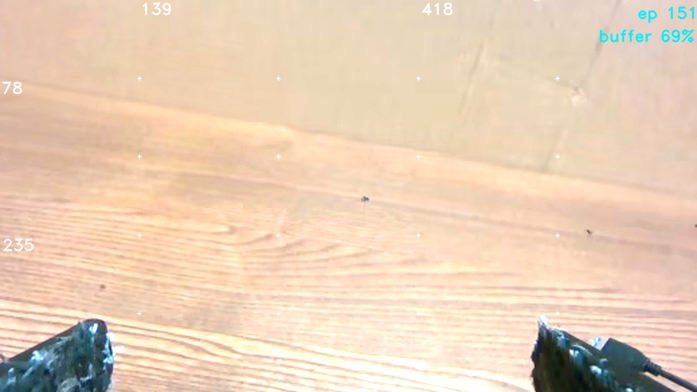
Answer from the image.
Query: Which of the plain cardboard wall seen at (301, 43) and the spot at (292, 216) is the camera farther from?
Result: That would be the plain cardboard wall seen at (301, 43).
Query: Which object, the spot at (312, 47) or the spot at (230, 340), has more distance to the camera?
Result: The spot at (312, 47), by depth.
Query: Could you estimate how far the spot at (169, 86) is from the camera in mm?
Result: It's 594mm away.
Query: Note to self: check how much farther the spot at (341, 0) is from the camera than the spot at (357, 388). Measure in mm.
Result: It's 261mm farther away.
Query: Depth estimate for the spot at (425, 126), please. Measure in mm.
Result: About 621mm.
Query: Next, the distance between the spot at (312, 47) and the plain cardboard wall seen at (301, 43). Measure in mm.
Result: My estimate is 15mm.
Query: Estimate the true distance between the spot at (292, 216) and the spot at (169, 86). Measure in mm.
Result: Somewhere around 306mm.
